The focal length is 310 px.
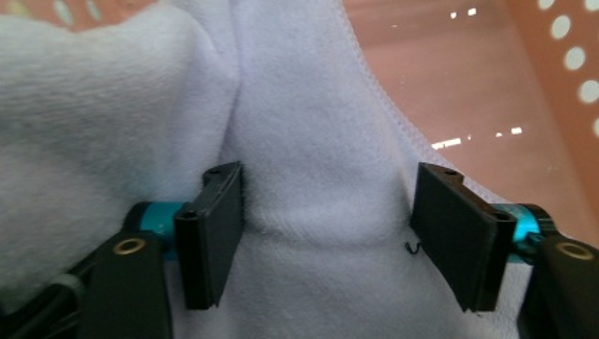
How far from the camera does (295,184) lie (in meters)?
0.10

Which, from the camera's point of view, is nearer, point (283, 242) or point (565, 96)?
point (283, 242)

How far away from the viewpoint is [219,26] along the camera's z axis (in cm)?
11.2

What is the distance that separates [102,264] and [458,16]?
17.9cm

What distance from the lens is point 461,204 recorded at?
0.251 feet

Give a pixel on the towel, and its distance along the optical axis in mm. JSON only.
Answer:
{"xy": [318, 133], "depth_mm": 100}

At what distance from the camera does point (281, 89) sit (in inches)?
4.07

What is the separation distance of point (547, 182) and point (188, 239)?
146mm

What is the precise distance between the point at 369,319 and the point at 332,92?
0.07 m

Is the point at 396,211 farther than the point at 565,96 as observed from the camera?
No

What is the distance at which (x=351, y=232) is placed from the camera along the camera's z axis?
9.6 centimetres

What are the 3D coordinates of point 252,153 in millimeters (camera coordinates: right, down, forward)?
(-15, -5, 102)

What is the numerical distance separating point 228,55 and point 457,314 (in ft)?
0.37

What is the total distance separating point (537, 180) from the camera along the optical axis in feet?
0.43

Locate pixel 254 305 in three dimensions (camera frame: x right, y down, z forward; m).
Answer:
(-0.014, 0.043, 0.096)

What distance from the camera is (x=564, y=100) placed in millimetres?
130

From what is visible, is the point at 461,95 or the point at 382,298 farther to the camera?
the point at 461,95

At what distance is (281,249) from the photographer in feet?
0.32
